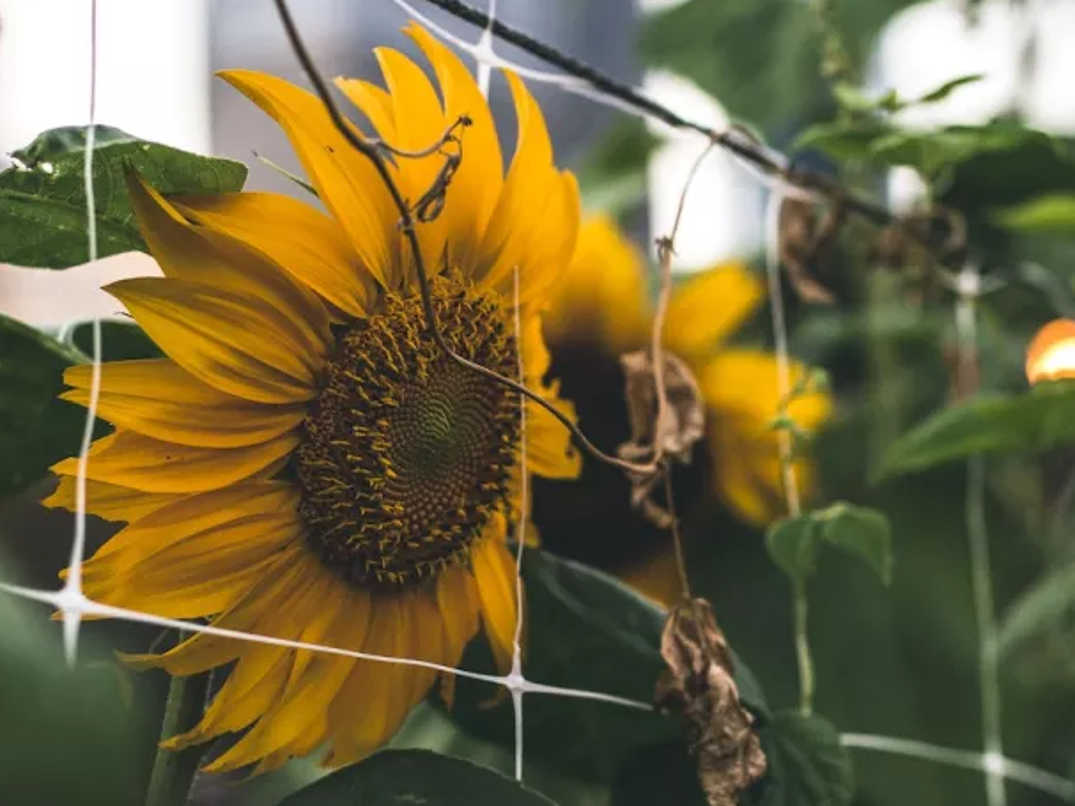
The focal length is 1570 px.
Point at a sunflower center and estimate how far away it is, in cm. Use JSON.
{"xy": [409, 440], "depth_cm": 45.1}
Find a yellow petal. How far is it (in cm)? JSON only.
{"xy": [176, 463], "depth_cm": 40.5}
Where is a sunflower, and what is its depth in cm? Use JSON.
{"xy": [335, 415], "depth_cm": 43.3}
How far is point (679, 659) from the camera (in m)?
0.474
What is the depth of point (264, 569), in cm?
42.3
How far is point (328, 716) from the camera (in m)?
0.435
